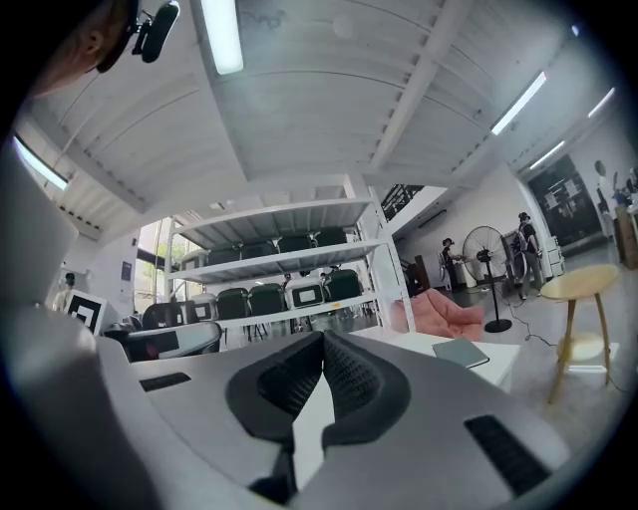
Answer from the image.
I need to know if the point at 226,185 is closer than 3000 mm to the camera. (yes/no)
Yes.
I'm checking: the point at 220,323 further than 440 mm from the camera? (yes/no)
Yes.
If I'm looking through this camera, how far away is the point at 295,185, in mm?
Roughly 2067 mm.
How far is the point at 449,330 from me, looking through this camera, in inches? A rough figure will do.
Roughly 45 in.
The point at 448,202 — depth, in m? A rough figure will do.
Roughly 3.57 m.
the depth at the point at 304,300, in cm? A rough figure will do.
Roughly 120 cm.
